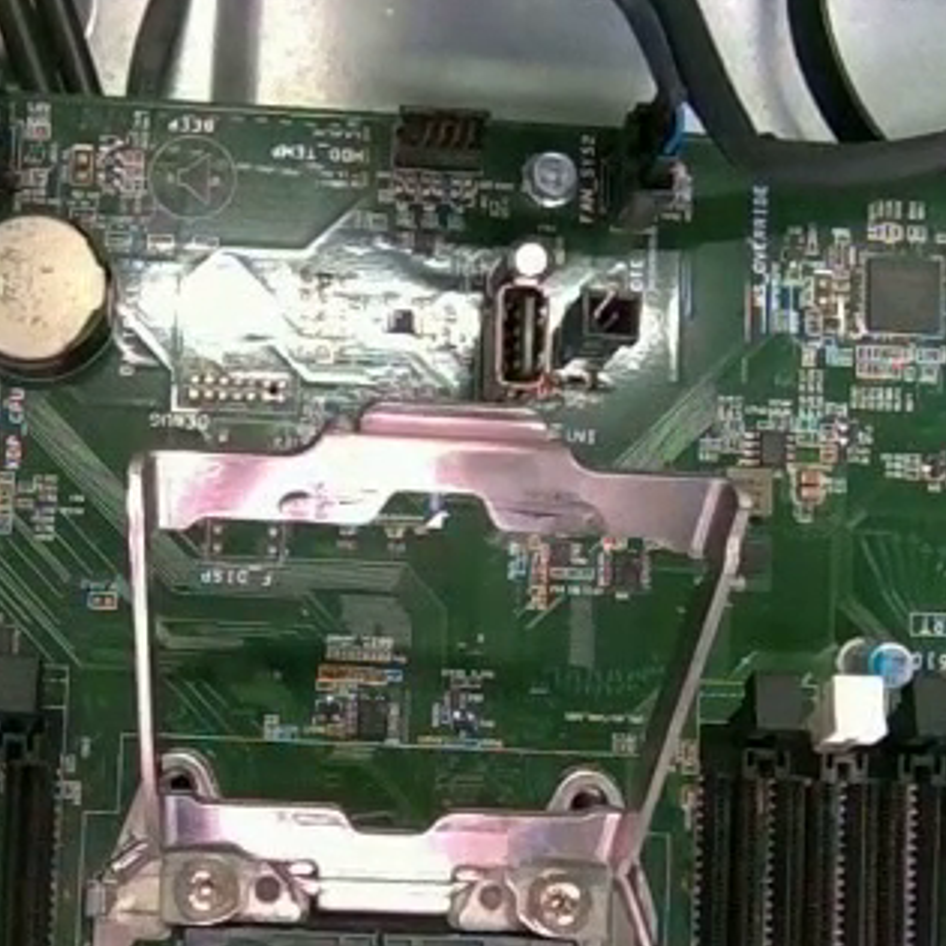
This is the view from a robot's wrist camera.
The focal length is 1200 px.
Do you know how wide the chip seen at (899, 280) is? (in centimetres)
1 cm
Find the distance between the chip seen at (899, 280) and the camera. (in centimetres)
17 cm
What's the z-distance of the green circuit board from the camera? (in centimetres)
17 cm
